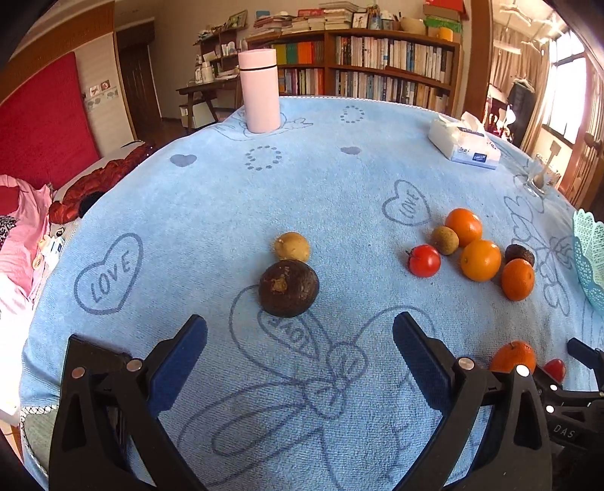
### the depth at the small yellowish fruit near (291, 247)?
171 mm

### Looking at this photo, what's the depth of the dark brown avocado near (289, 288)?
146 mm

### Which one is farther, camera-wise: the small brownish fruit near (446, 240) or the light blue towel near (340, 181)?
the light blue towel

### Out of the red tomato near (424, 261) and point (410, 223), which one is the farther away?
point (410, 223)

### how far between the pale pink flask near (259, 93) and the red tomato near (424, 261)
356 mm

